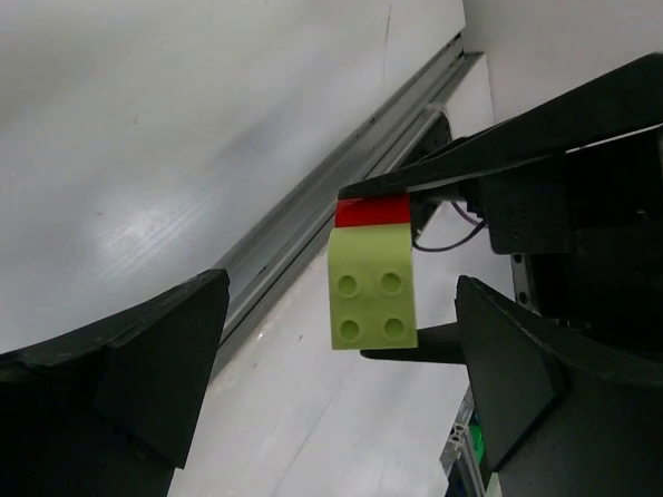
Query: The lime brick seen at (372,310), left of the hand or right of it?
Result: right
Query: do i go right to grab the red lego seen at (387,210)? Return a boolean.
Result: True
Query: Distance the end effector must still advance to draw even with the red lego seen at (387,210)? [centimeters]
Result: 4.3
